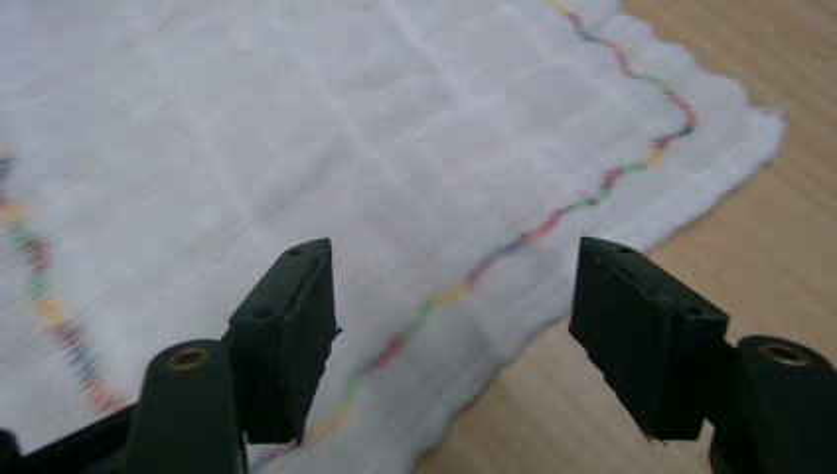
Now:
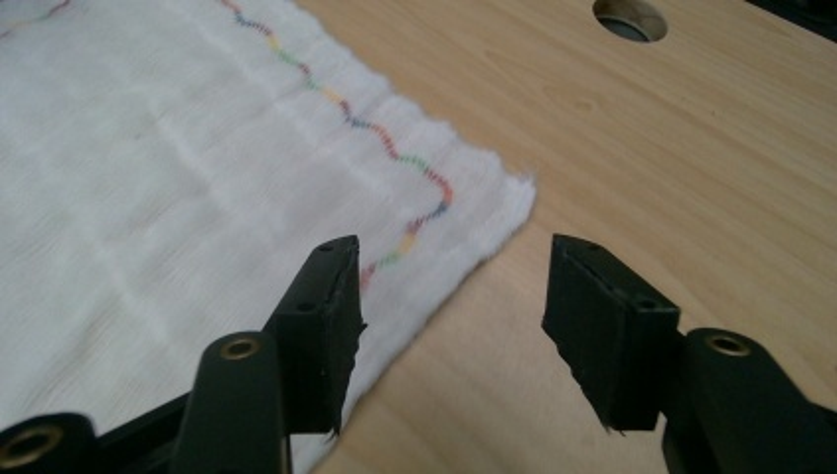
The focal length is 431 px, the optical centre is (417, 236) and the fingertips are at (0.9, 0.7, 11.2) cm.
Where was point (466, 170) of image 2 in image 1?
[709, 96]
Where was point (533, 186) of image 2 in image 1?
[782, 120]
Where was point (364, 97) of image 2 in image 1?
[593, 12]
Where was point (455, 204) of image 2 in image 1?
[700, 127]
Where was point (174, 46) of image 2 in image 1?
out of view
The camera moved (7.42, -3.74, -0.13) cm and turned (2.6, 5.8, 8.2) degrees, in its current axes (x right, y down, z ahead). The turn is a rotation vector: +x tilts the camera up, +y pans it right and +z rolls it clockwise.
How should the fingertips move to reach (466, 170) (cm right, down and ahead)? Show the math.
In image 1: (709, 96)
Lens distortion: small
Corrected for the turn = (709, 96) rotated by (-2.6, -5.8, -8.2) degrees = (626, 90)
Parallax in x = 626 - 466 = 160 px
Pixels from centre = 626 - 417 = 209 px
Depth = (focal length × move right - pixels from centre × move ahead) / parallax = (431 × 7.42 - 209 × (-0.13)) / 160 = (3198.02 - (-27.17)) / 160 = 3225.19 / 160 = 20.2 cm
Right of the camera = (x - centre x) × depth / focal length = (466 - 417) × 20.2 / 431 = 2.3 cm
Down from the camera = (y - centre y) × depth / focal length = (170 - 236) × 20.2 / 431 = -3.1 cm
Offset = (right, down, depth) - fingertips = (2.3, -3.1, 20.2) - (0.9, 0.7, 11.2) = (1.4, -3.8, 9.0) cm
Between the fingers? no
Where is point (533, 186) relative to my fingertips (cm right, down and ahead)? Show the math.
In image 1: (782, 120)
Lens distortion: small
Corrected for the turn = (782, 120) rotated by (-2.6, -5.8, -8.2) degrees = (692, 105)
Parallax in x = 692 - 533 = 159 px
Pixels from centre = 692 - 417 = 275 px
Depth = (focal length × move right - pixels from centre × move ahead) / parallax = (431 × 7.42 - 275 × (-0.13)) / 159 = (3198.02 - (-35.75)) / 159 = 3233.77 / 159 = 20.3 cm
Right of the camera = (x - centre x) × depth / focal length = (533 - 417) × 20.3 / 431 = 5.5 cm
Down from the camera = (y - centre y) × depth / focal length = (186 - 236) × 20.3 / 431 = -2.4 cm
Offset = (right, down, depth) - fingertips = (5.5, -2.4, 20.3) - (0.9, 0.7, 11.2) = (4.6, -3.1, 9.1) cm
Between the fingers? no
